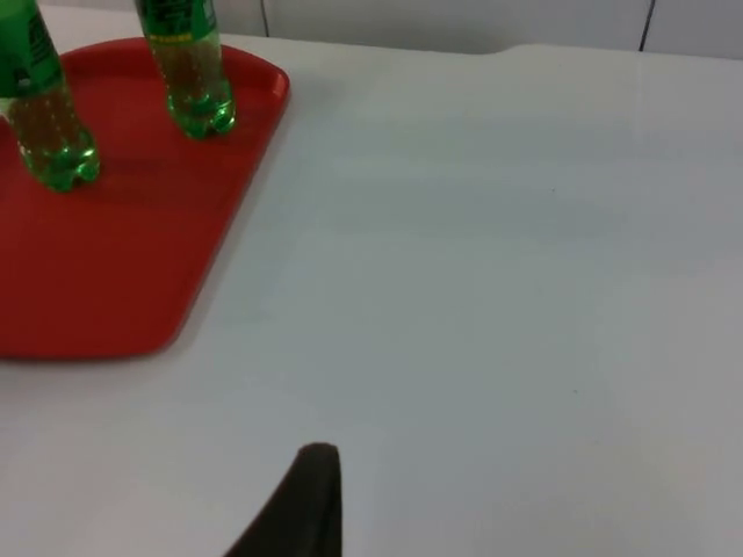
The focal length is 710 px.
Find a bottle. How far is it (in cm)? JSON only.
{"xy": [179, 28], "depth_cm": 56.6}
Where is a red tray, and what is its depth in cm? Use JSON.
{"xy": [107, 260], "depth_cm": 55.3}
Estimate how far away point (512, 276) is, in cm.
52.5
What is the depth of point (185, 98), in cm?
62.1
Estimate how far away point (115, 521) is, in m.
0.41
